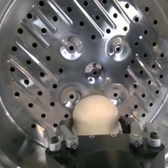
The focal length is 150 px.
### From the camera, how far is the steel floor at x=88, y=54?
0.226 meters

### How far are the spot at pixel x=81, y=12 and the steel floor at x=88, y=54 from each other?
0.059 meters

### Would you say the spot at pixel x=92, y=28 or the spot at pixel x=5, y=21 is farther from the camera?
the spot at pixel x=92, y=28

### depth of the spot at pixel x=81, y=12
0.210 meters

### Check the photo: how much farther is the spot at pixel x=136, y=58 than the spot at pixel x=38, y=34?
0.034 meters

